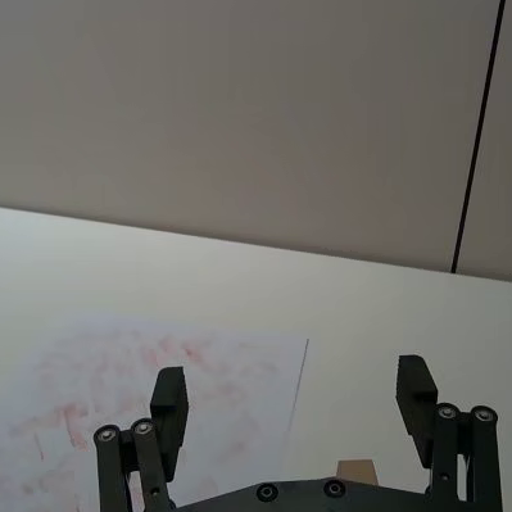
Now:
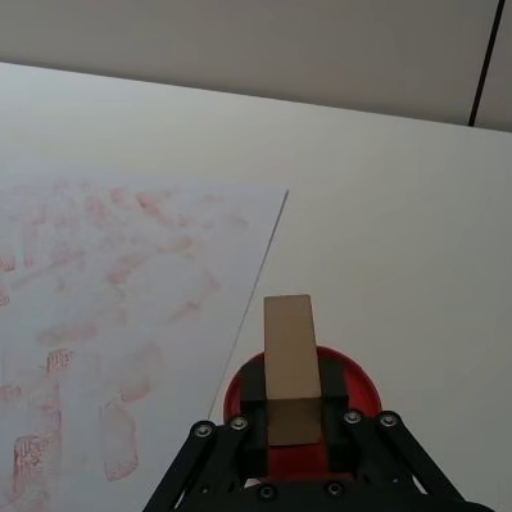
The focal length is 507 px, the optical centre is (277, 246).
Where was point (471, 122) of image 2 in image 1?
[453, 269]
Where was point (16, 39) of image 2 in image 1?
[64, 198]
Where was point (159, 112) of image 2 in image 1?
[191, 264]
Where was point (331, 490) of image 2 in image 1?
on the gripper
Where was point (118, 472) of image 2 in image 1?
out of view
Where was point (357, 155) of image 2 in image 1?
[361, 303]
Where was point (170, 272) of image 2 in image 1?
[217, 415]
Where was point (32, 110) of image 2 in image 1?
[82, 264]
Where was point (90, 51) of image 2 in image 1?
[129, 210]
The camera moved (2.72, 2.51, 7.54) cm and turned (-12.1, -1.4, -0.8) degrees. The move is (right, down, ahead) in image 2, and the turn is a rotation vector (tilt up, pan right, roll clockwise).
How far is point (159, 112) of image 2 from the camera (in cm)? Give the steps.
Same point in image 1: (191, 264)
Lens distortion: small
With the camera's turn undone = (191, 264) rotated by (12.1, 1.4, 0.8) degrees = (203, 155)
Parallax in x = 203 - 159 = 44 px
Pixels from centre = 203 - 277 = -74 px
Depth = (focal length × move right - pixels from centre × move ahead) / parallax = (507 × 2.72 - (-74) × 7.54) / 44 = (1379.04 - (-557.96)) / 44 = 1937 / 44 = 44.0 cm
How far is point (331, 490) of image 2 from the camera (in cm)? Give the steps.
Same point in image 1: it moves with the camera, so can't triangulate
Depth ≈ 11.1 cm
